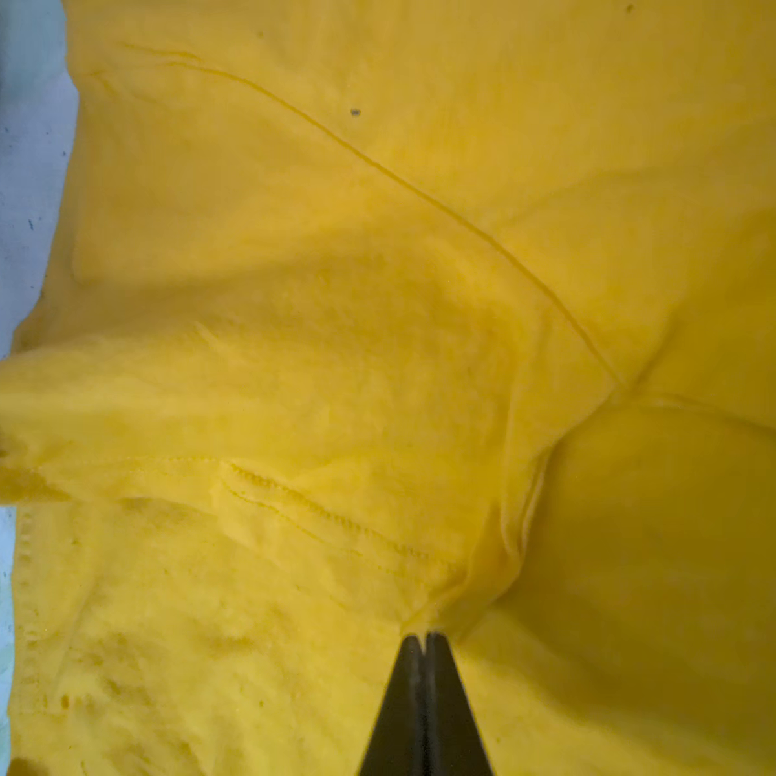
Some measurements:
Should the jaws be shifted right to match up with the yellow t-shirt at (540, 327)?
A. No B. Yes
B. Yes
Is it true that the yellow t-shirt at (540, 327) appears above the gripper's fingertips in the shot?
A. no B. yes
B. yes
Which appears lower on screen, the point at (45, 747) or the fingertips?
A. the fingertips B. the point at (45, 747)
B. the point at (45, 747)
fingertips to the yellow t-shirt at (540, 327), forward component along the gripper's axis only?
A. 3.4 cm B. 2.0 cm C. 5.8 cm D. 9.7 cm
A. 3.4 cm
